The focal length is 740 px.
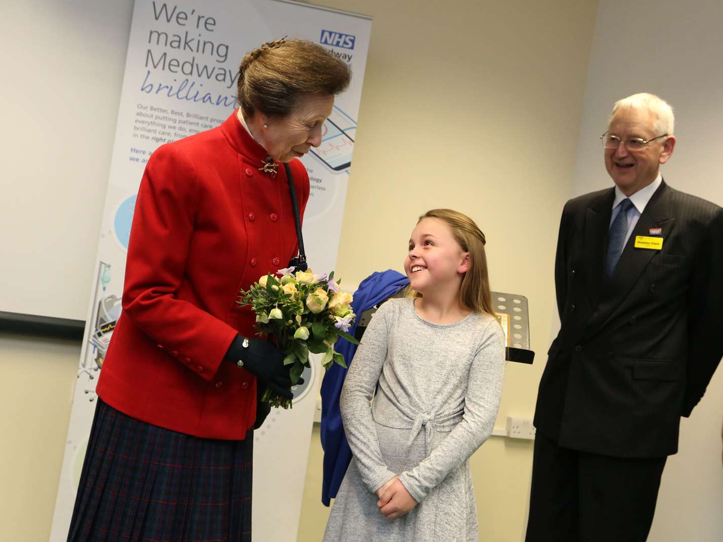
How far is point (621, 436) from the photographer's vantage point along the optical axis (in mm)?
2350

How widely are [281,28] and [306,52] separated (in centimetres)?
182

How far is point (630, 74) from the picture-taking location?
3.78m

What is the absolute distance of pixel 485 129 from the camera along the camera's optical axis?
3.93 metres

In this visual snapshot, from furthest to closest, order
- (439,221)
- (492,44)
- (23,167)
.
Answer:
(492,44), (23,167), (439,221)

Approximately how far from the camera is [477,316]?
2.18 metres

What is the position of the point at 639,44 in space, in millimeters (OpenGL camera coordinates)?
(1400, 1139, -3751)

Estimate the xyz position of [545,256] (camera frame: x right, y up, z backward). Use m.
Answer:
(1.00, 0.08, -4.05)

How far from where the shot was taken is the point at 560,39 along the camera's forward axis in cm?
401

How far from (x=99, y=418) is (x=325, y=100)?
88 centimetres

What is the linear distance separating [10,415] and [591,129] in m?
3.21

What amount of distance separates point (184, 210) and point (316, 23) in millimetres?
2049

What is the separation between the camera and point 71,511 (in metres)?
3.22

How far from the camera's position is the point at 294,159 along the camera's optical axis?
1.94 meters

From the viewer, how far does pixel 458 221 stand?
222 cm

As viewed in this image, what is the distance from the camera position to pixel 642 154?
2406mm

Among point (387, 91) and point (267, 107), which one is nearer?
point (267, 107)

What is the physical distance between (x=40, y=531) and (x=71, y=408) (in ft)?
2.04

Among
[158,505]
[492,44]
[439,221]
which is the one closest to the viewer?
[158,505]

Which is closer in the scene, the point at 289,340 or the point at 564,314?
the point at 289,340

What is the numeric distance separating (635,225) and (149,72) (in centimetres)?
212

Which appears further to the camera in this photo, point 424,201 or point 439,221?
point 424,201

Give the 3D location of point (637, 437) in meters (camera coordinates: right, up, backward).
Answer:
(0.87, -0.52, -2.34)
